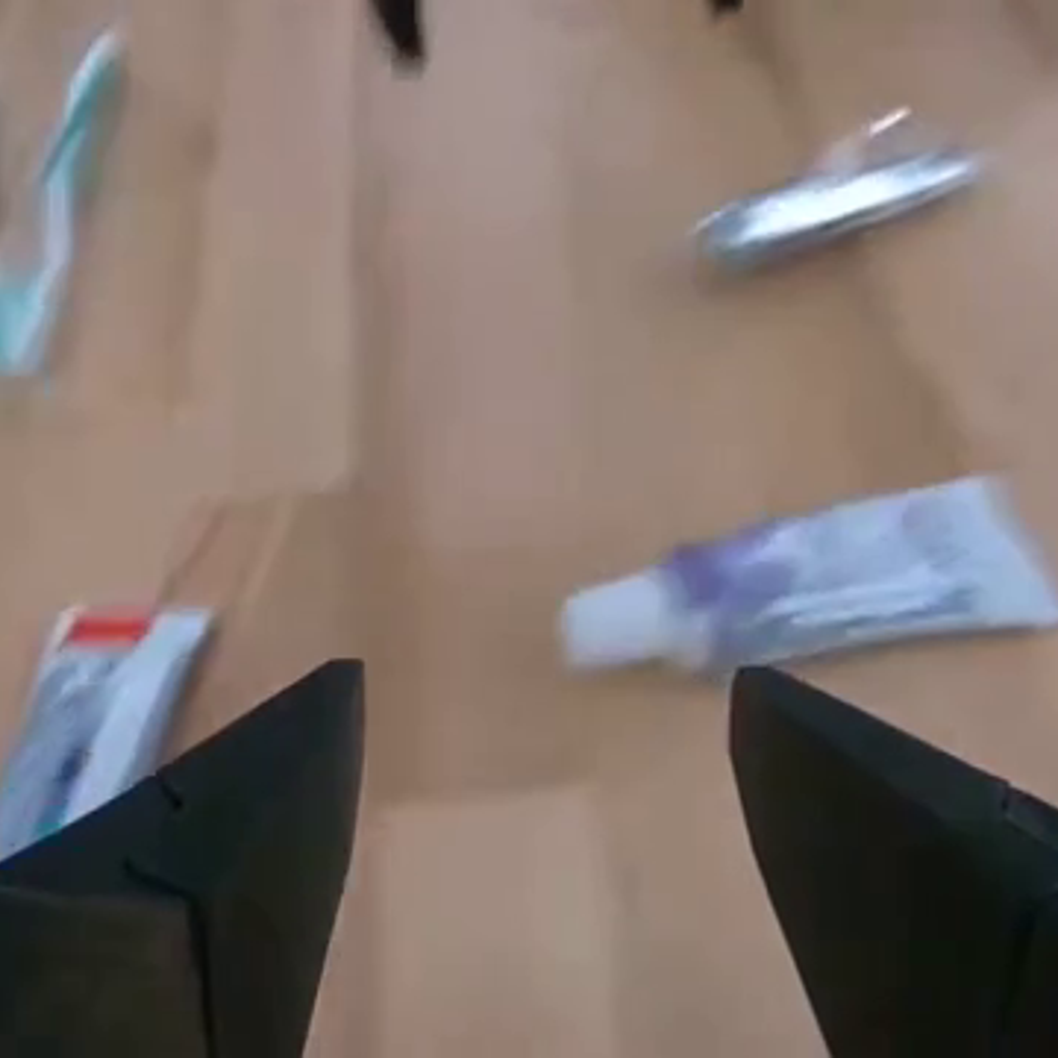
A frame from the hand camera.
Q: How long do you think the white mini toothpaste tube near (x=912, y=562) is?
A: It measures roughly 0.102 meters.
Q: How far is the white mini toothpaste tube near (x=912, y=562) from where the picture was taken?
A: Depth: 0.191 meters.
Q: Before I pick it up, is the white mini toothpaste tube near (x=912, y=562) wider than 0.06 meters?
A: No.
